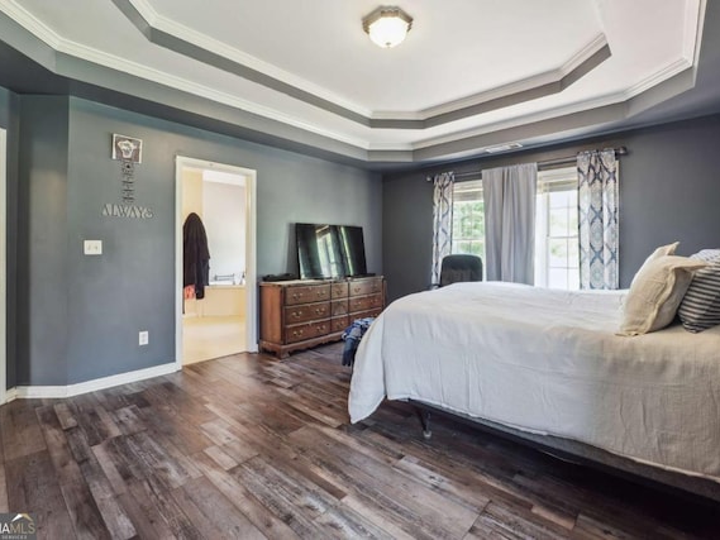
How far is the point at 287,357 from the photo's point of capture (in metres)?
3.84

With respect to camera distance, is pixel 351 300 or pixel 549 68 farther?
pixel 351 300

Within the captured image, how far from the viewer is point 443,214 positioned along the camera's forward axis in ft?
16.5

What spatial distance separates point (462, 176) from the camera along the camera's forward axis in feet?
16.0

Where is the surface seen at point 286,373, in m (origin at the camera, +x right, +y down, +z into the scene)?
(-0.70, 1.00, 3.34)

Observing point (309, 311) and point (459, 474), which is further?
point (309, 311)

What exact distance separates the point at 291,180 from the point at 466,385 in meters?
3.43

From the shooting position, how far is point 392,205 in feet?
18.7

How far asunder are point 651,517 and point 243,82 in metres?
3.85

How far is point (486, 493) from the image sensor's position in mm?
1657

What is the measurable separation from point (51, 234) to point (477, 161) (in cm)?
468

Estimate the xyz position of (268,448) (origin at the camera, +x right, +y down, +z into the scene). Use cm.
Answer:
(-54, 105, 205)

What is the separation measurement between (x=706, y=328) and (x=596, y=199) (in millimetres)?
2826

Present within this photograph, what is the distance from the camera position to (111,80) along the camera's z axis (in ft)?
8.72

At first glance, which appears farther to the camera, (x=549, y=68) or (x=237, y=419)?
(x=549, y=68)

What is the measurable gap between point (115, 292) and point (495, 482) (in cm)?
324

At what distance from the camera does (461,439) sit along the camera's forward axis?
2.15 meters

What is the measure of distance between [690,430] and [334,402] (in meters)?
2.04

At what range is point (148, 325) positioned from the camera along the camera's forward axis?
10.7 ft

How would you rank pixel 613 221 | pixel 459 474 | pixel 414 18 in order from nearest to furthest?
pixel 459 474 < pixel 414 18 < pixel 613 221

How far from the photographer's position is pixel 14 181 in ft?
8.91

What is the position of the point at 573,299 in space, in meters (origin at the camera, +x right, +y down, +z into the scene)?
(1.54, 0.21, 2.50)

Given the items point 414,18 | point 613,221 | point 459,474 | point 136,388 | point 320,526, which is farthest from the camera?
point 613,221
